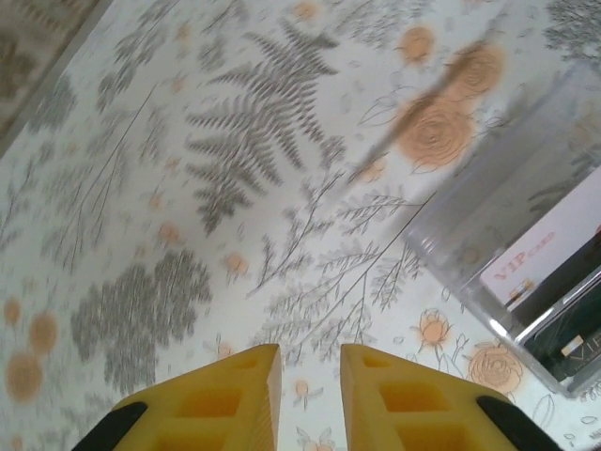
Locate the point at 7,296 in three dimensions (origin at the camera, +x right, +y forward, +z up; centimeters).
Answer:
(-25.4, 30.9, -6.0)

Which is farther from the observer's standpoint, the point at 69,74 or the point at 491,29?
the point at 69,74

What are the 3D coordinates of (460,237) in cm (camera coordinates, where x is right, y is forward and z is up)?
(9.2, 21.3, -0.6)

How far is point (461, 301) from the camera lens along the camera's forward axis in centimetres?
21.0

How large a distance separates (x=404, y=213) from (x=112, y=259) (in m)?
0.220

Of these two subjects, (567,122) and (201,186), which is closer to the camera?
(567,122)

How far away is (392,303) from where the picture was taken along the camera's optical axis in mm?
221

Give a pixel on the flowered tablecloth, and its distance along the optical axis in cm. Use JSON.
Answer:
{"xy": [188, 188], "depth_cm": 26.6}

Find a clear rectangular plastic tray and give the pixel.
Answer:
(479, 202)

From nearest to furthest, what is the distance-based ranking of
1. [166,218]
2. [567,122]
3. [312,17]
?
[567,122]
[312,17]
[166,218]

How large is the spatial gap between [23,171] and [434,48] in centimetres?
34.1

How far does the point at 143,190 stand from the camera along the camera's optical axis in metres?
0.277

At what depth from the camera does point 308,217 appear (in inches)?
9.44

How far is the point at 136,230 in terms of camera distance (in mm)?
277

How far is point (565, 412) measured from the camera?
0.634 feet

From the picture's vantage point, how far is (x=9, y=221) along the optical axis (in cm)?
31.4

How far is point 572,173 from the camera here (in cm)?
19.9

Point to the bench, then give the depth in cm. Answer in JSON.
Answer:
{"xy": [235, 188], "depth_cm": 25.6}

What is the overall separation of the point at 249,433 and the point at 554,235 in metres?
0.155

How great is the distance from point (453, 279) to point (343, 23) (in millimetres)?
179
